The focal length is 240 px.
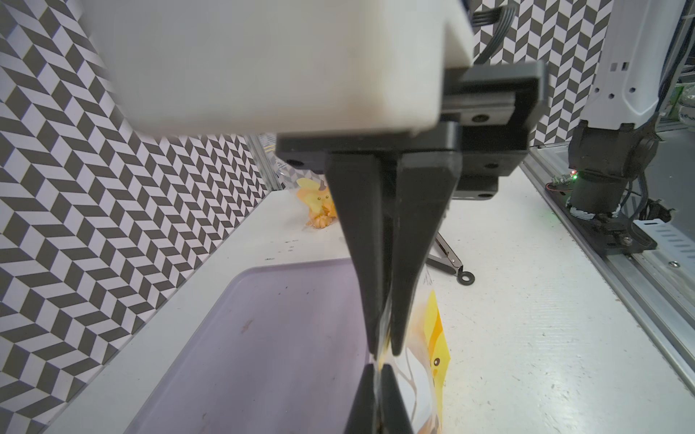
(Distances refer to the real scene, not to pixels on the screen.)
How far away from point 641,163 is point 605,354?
0.223 meters

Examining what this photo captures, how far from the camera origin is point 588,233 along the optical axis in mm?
351

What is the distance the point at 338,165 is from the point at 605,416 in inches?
11.93

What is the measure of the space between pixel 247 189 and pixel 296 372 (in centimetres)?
55.8

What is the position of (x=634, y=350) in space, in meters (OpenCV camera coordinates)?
(0.268, 0.113, 0.240)

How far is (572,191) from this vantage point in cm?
43.2

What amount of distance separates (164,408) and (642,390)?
50.5 centimetres

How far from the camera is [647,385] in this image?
0.218 meters

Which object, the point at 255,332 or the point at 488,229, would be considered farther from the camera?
the point at 488,229

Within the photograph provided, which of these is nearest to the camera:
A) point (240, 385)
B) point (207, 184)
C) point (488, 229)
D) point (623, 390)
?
point (623, 390)

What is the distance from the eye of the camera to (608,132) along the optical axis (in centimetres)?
30.8

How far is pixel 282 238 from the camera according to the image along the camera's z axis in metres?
0.527

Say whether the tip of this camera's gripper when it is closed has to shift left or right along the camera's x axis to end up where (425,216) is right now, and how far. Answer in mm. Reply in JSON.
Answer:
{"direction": "right", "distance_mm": 22}

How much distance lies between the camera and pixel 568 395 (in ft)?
0.736

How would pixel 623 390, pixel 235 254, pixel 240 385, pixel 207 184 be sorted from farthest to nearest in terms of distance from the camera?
1. pixel 207 184
2. pixel 235 254
3. pixel 240 385
4. pixel 623 390

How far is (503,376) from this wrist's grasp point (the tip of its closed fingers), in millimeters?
223

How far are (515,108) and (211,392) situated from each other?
0.391m

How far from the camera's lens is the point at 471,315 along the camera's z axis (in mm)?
302

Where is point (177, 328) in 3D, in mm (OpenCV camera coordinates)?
(-306, 151, 394)

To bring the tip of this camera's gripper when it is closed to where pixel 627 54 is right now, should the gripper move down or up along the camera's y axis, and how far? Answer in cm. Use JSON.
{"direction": "up", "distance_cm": 23.3}

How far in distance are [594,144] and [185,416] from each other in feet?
1.981

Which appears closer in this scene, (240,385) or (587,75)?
(240,385)

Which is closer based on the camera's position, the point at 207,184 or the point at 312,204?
the point at 312,204

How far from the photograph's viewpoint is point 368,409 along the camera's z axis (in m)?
0.068

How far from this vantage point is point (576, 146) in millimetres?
345

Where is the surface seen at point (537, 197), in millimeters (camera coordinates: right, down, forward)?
(322, -58, 455)

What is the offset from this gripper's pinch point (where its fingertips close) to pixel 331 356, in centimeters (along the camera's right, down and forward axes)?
(-4.2, 9.5, 20.2)
